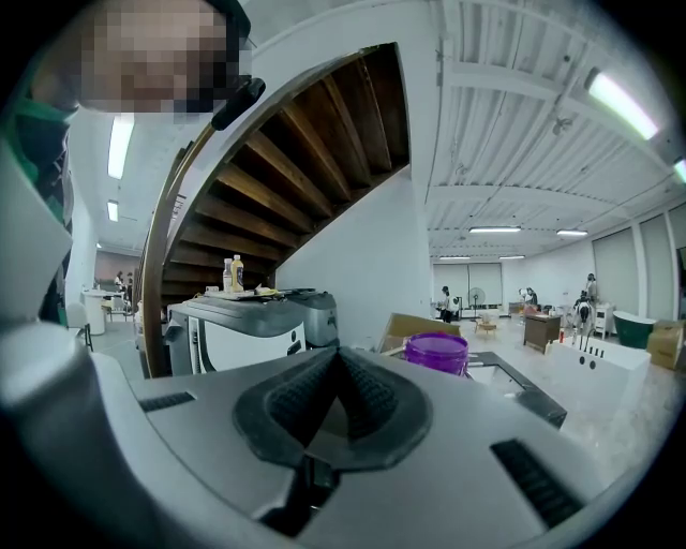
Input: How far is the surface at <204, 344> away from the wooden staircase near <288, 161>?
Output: approx. 1.26 meters
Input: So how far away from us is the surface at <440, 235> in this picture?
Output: approx. 3.88 meters
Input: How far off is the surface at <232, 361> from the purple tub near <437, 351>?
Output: approx. 0.69 meters
